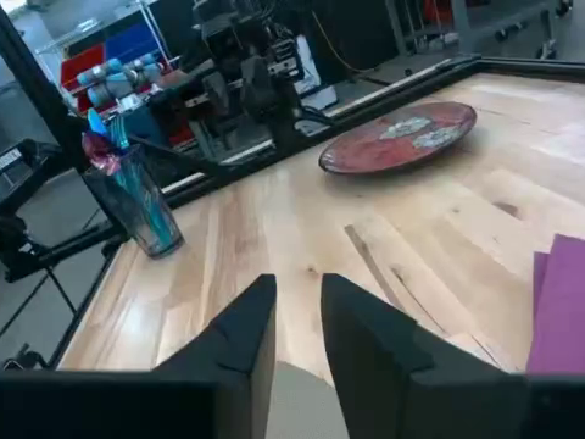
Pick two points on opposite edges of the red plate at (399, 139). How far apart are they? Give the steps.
Real size ≈ 21.1 cm
Edges: (324, 169), (473, 109)
Apparent size = √((473 - 324)² + (169 - 109)²) = 161 px
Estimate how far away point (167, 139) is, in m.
2.918
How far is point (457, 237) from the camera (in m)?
0.349
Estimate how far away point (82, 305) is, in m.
0.564
